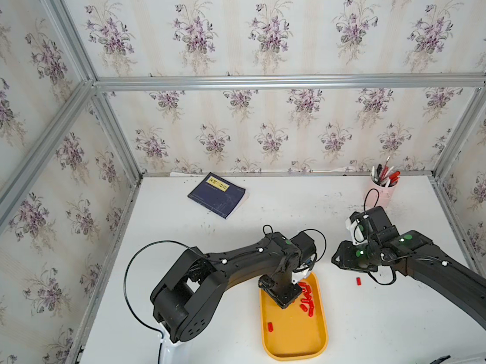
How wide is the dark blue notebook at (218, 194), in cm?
12.8
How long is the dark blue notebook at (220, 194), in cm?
18.3
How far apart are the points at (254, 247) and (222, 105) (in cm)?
61.1
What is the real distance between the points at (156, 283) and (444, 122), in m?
1.046
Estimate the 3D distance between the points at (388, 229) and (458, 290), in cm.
19.0
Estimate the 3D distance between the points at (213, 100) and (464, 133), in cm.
86.5
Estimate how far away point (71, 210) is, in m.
0.892
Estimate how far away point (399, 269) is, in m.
0.612
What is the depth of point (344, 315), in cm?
88.5
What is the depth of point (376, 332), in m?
0.856
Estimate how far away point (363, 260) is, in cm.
72.6
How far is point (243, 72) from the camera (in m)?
0.973
